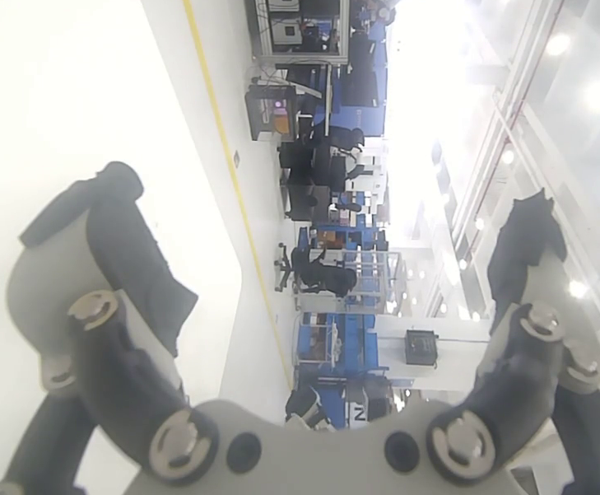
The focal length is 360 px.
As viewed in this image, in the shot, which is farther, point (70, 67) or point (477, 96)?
point (477, 96)

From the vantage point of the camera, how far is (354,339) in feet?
21.35

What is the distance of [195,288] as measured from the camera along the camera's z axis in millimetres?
726

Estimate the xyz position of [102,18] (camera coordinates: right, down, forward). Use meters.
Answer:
(-0.219, -0.257, 0.394)

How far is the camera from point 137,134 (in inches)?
19.12

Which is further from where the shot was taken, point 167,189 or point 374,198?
point 374,198

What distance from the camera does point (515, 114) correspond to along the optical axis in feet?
18.05

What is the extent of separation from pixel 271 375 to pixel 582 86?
218.96 inches

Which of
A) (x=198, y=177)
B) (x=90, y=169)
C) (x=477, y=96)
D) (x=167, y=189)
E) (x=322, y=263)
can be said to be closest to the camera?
(x=90, y=169)

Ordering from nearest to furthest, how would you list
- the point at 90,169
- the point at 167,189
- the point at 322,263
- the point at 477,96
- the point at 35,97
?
the point at 35,97 < the point at 90,169 < the point at 167,189 < the point at 322,263 < the point at 477,96

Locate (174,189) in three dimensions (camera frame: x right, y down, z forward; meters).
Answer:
(-0.201, -0.101, 0.607)

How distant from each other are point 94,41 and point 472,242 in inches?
296.94

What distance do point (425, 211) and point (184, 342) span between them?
681.8 centimetres

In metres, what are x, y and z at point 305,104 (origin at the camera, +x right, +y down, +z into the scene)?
(0.072, -1.573, 3.775)

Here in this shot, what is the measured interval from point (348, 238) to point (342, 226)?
0.26m

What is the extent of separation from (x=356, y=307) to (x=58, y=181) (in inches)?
256.07

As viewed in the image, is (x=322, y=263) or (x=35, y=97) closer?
(x=35, y=97)

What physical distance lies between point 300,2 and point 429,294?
6.01 m

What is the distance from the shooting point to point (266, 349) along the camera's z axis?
15.014ft

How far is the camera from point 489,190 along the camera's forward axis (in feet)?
21.05

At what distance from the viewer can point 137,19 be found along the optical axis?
45.4 centimetres

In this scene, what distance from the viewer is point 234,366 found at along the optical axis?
344.2 cm

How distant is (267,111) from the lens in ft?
10.48
